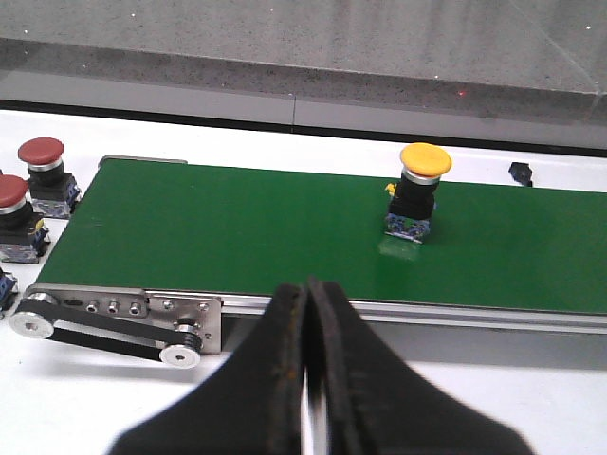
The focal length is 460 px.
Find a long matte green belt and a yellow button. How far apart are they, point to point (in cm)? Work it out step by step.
Long matte green belt: pixel (155, 225), depth ≈ 37.1 cm
Yellow button: pixel (427, 160), depth ≈ 34.9 cm
Difference in the image plane ≈ 21.7 cm
Depth difference = 37.1 − 34.9 = 2.2 cm
Distance = √(difference in the image plane² + depth difference²) = √(21.7² + 2.2²) = 21.8 cm
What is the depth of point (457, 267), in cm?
36.4
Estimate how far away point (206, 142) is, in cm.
58.7
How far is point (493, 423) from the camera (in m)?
0.062
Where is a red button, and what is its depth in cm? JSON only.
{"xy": [41, 151], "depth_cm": 42.0}
